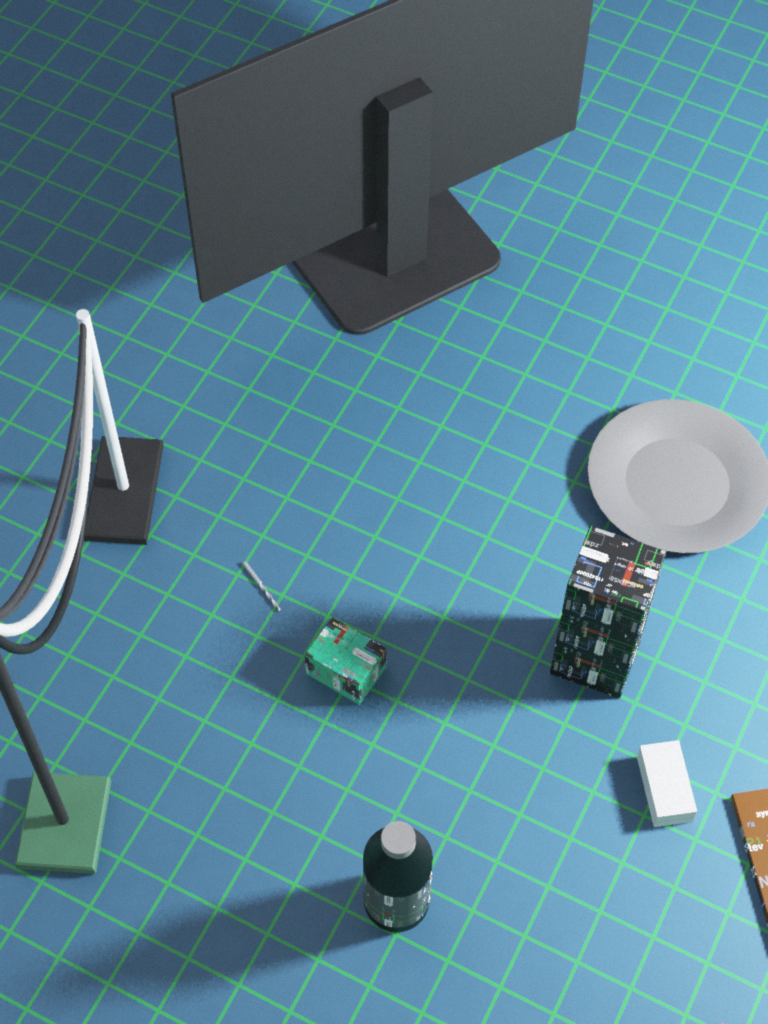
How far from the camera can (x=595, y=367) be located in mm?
1958

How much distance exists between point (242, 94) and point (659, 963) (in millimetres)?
932

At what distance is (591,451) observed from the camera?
187.3 cm

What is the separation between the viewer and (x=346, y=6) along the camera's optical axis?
2.270 meters

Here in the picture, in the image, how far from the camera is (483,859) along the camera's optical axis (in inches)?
64.81

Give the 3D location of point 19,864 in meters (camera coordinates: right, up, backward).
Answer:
(-0.349, -0.338, -1.628)

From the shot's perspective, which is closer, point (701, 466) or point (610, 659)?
point (610, 659)

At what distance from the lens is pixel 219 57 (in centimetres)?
221.9

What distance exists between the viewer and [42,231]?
2062 millimetres

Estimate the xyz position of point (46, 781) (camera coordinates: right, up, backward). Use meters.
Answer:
(-0.309, -0.247, -1.556)

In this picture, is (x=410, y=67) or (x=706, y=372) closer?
(x=410, y=67)

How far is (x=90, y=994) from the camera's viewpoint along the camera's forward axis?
1.576 metres

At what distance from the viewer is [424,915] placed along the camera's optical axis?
1.610m

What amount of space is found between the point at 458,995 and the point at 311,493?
571mm

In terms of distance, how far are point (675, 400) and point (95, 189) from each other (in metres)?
0.760

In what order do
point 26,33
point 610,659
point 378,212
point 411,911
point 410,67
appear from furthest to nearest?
point 26,33 > point 378,212 > point 410,67 > point 610,659 > point 411,911

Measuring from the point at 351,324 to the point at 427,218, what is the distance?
0.151 meters

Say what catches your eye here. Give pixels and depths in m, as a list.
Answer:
- plate (679, 476): 1.875 m
